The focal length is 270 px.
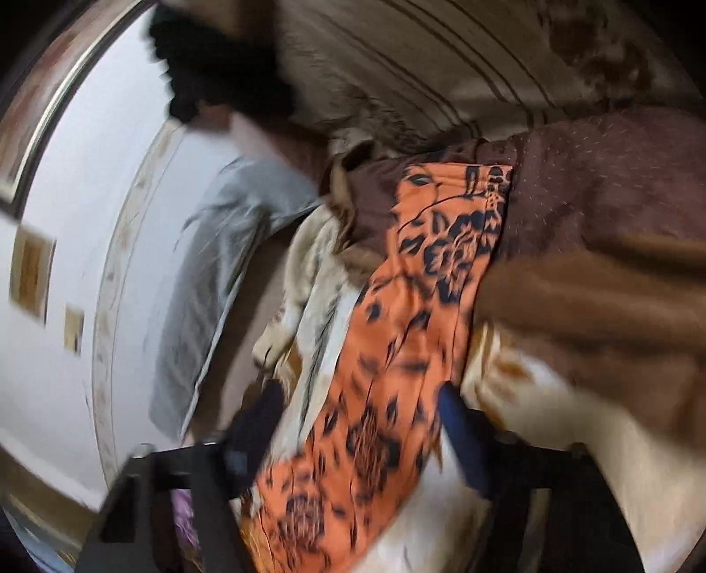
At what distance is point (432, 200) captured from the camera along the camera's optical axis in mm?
204

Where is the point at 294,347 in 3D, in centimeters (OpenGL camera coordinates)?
(-10.2, -6.1, -43.0)

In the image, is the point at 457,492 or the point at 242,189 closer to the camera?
the point at 457,492

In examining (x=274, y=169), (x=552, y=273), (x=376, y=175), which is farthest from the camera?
(x=274, y=169)

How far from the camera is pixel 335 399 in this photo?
26.6 centimetres

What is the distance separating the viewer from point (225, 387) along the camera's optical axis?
0.512m

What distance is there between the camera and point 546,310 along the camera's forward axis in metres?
0.113

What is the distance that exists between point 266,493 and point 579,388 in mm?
323

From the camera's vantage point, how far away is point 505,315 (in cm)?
14.0

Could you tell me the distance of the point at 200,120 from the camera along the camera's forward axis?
0.569 metres

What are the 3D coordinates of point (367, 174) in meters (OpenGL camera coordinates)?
(0.012, 0.169, -0.307)

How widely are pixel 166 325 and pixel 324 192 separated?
365 millimetres

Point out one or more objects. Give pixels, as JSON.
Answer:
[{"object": "black cloth", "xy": [220, 66]}, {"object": "wall", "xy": [88, 220]}, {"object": "brown blanket", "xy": [618, 220]}]

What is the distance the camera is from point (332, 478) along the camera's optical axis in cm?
23.1

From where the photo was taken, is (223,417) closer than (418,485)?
No

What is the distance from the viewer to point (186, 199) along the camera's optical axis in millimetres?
632

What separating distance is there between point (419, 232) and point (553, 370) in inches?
5.74

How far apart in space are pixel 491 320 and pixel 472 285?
2.5 cm
